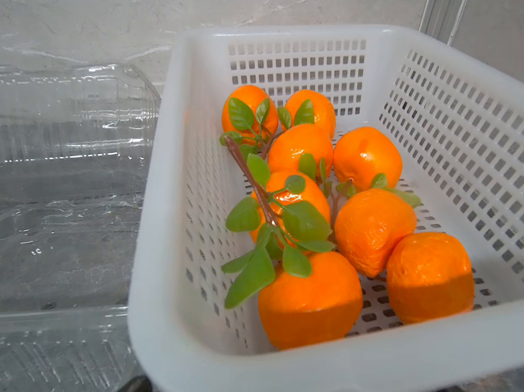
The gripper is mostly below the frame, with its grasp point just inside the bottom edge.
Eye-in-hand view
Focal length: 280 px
side-to-side offset of the white basket at (474,361) from fingertips
I need it in millimeters. Use signs: + is right.
54
Is it an upward or downward move in the gripper's image to point at the white basket at (474,361)?
up
